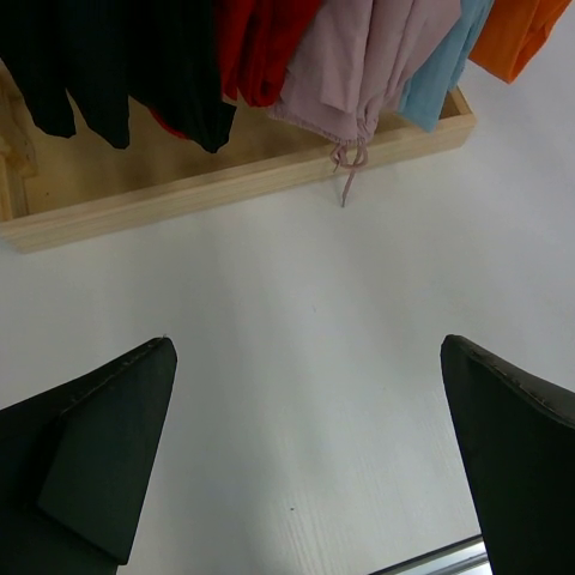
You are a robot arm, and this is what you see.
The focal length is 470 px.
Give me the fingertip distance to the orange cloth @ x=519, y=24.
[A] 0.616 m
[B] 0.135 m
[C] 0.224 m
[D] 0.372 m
D
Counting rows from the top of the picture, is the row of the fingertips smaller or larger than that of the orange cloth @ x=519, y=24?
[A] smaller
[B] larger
B
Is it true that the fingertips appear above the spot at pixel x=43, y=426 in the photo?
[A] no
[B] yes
B
